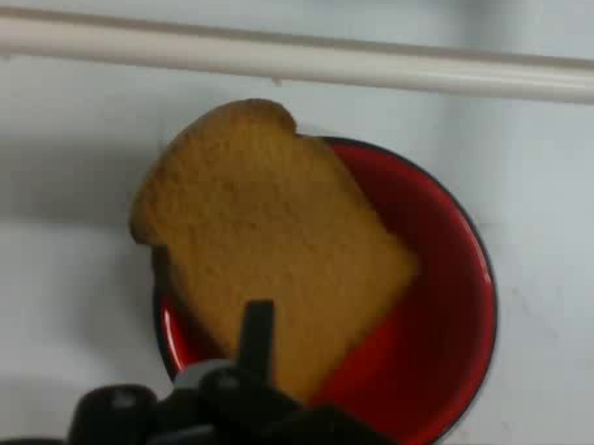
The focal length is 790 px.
> teleop here, will the bread fit between the pads at 27 cm open? Format: JSON
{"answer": true}
